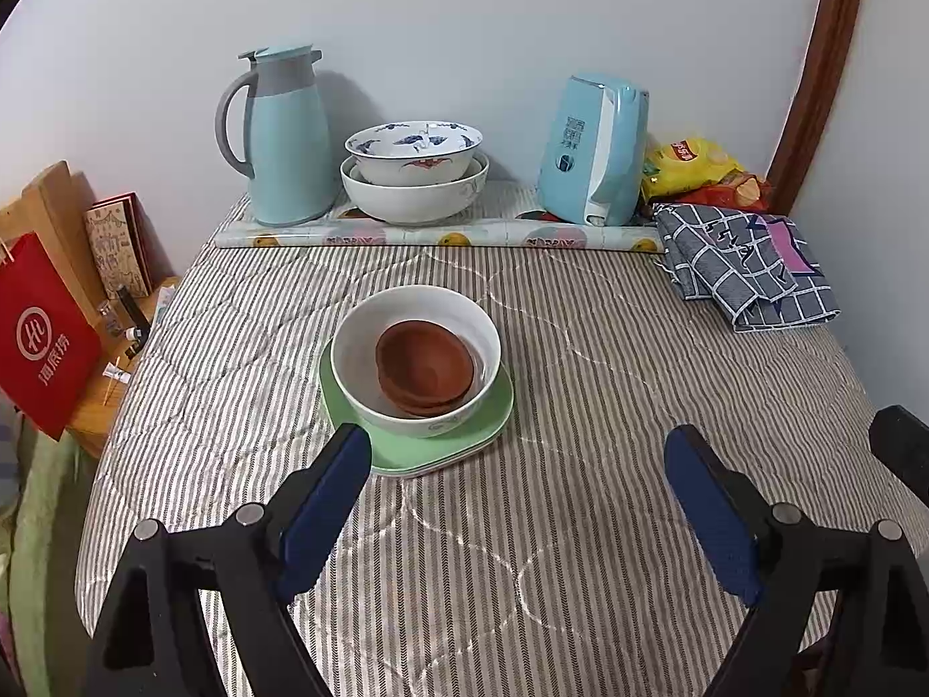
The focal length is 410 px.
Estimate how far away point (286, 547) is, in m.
0.063
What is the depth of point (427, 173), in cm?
44.9
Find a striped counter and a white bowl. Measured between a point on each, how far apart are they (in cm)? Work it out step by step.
Striped counter: at (525, 522), depth ≈ 27.6 cm
White bowl: at (362, 368), depth ≈ 28.7 cm
Offset in the image plane ≈ 16.5 cm
Depth offset = 28.7 - 27.6 = 1.1 cm
Distance = √(offset in the image plane² + depth offset²) = √(16.5² + 1.1²) = 16.5 cm
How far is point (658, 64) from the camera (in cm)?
53.9
